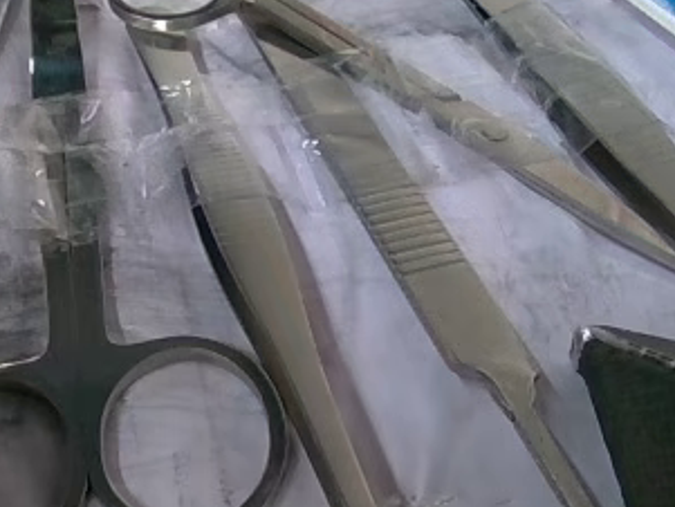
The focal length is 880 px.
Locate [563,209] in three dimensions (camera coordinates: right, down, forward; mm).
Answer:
(31, -6, 130)

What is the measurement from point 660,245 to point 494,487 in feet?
0.146

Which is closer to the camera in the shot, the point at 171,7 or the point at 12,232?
the point at 12,232

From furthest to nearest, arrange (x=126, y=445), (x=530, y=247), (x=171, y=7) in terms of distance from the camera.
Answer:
(x=171, y=7) → (x=530, y=247) → (x=126, y=445)

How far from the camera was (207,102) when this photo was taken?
5.39 inches

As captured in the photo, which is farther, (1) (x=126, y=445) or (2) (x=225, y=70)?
(2) (x=225, y=70)

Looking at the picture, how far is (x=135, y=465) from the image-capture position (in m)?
0.094

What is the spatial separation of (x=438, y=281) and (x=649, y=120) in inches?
1.86

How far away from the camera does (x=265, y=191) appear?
0.123 meters

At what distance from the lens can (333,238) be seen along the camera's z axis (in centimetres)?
11.9

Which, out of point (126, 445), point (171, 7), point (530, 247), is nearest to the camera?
point (126, 445)

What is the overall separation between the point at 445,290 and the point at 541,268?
0.015 meters

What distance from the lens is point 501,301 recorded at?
11.8cm

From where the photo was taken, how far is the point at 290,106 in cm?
13.9

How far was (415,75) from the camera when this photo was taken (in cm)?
14.7

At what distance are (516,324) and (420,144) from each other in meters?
0.033

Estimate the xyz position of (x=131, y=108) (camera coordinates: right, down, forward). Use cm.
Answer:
(-3.2, -2.3, 13.4)

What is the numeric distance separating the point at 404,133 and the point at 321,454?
0.187ft

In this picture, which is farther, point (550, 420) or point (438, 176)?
point (438, 176)

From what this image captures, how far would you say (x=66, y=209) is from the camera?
0.118 m

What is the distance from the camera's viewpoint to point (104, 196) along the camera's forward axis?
121 millimetres

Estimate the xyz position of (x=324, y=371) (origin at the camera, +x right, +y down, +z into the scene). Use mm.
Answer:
(-2, 14, 104)
